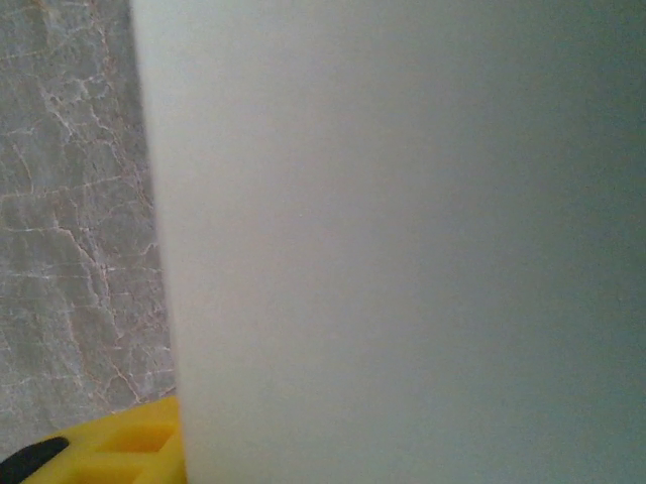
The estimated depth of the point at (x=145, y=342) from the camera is 179 mm.
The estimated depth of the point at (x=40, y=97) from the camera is 133 mm.
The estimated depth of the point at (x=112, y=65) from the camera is 127 mm.
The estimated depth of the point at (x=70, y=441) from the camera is 66 mm.
